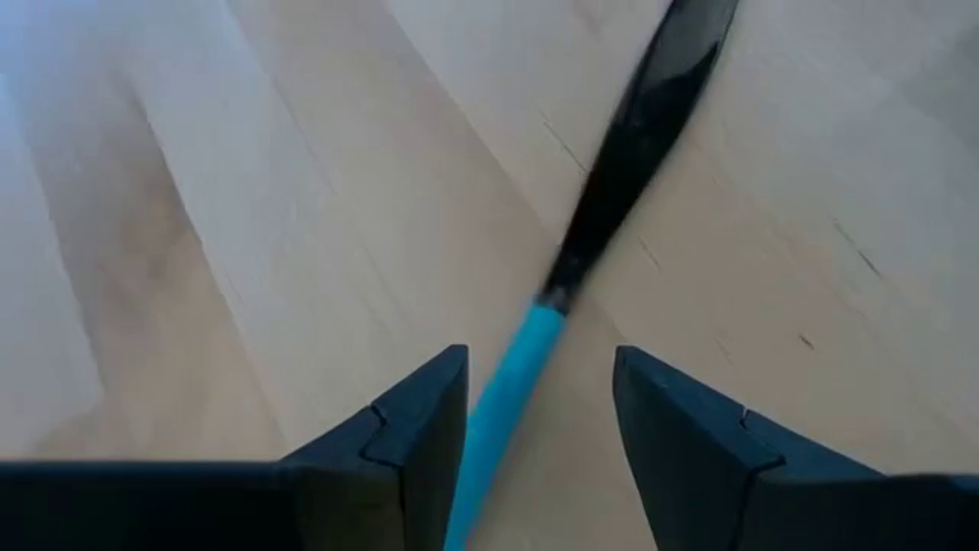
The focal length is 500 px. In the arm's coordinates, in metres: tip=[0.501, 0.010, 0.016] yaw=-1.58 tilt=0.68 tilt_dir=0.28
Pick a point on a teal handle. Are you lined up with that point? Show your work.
Teal handle: pixel (494, 420)
Where the gripper would land if lowered straight down: (550, 375)
Error right in the picture ≈ -0.014 m
Error up in the picture ≈ -0.011 m
Picture right, in the arm's axes = (cos(yaw), sin(yaw)) = (cos(-1.58), sin(-1.58)) = (-0.009, -1.000)
Picture up, in the arm's axes = (-sin(yaw), cos(yaw)) = (1.000, -0.009)
Move = error right × picture right + error up × picture up = -0.014 × (-0.009, -1.000) + (-0.011) × (1.000, -0.009) = (-0.011, 0.014) m
Target = tip + move = (0.501, 0.010) + (-0.011, 0.014) = (0.490, 0.024) m
Distance to move = √((-0.011)² + 0.014²) = 0.018 m
Lined up (within 0.02 m)? 0.018 < 0.02, so yes
